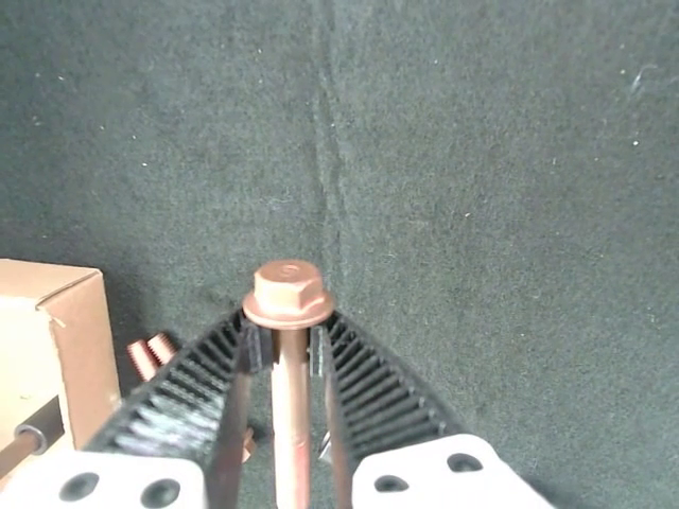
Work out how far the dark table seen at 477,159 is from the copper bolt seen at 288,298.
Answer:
4.4 inches
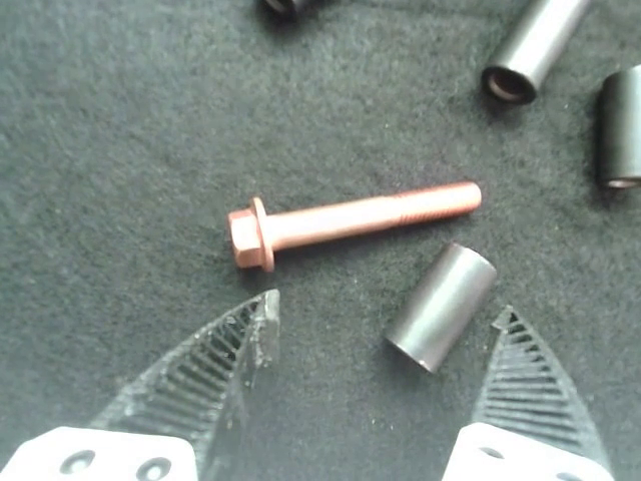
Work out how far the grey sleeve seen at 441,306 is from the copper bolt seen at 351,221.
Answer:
1.5 inches
